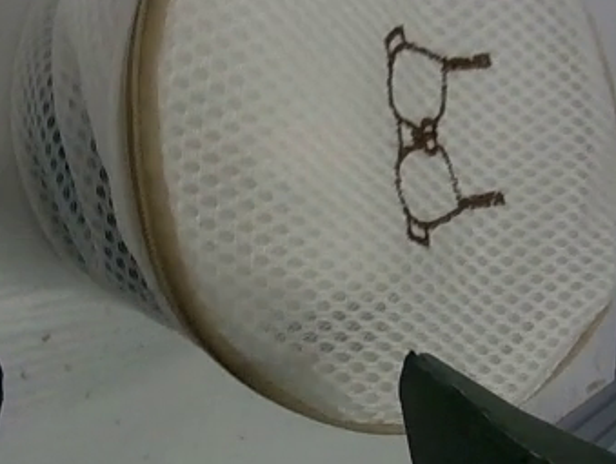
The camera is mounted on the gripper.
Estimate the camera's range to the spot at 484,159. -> 7.8 in, roughly.
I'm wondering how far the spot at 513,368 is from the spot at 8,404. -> The distance is about 6.8 in.
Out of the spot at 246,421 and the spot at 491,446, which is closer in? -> The spot at 491,446, it seems.
